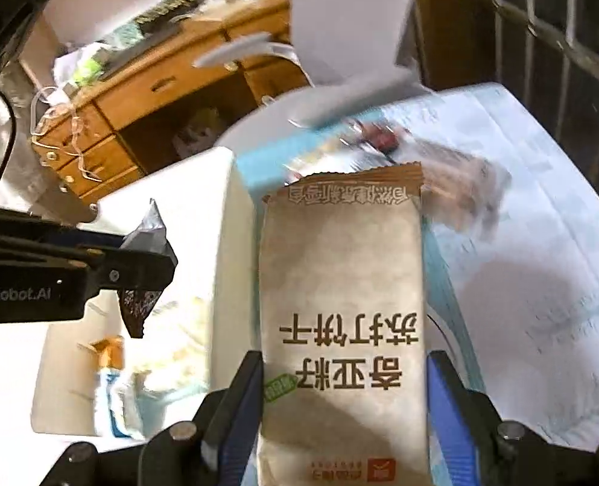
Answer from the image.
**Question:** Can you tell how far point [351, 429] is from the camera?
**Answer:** Maybe 4.2 in.

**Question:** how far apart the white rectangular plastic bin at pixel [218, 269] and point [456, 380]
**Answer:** I get 9.5 in.

